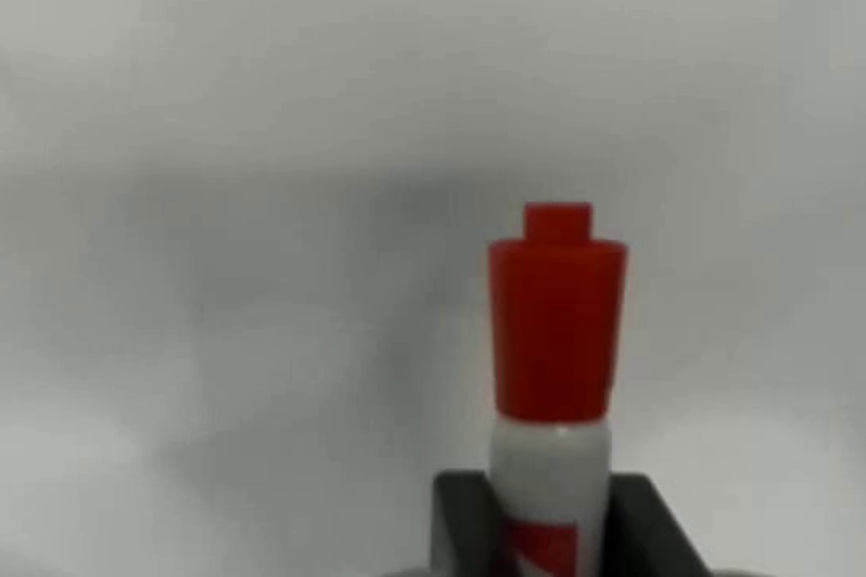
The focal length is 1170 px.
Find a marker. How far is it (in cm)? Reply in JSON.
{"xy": [555, 269], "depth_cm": 14.8}
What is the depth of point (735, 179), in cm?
24.4
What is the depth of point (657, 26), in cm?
23.7
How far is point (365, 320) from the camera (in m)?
0.257
